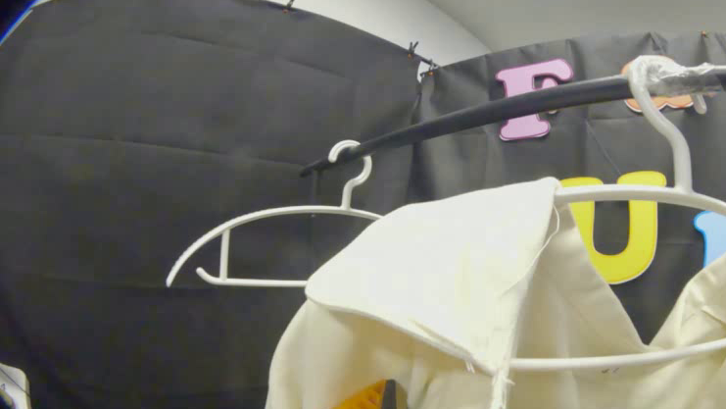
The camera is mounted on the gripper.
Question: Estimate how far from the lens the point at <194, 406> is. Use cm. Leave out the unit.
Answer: 65.0

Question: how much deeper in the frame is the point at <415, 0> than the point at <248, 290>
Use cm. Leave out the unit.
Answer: 84.0

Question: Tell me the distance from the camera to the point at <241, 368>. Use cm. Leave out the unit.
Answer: 76.6

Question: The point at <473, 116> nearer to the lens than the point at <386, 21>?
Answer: yes

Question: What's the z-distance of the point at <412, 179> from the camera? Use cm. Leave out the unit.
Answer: 111.2

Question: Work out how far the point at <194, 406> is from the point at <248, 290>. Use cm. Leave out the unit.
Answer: 47.3

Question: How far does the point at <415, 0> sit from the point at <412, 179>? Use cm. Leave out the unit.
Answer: 155.9

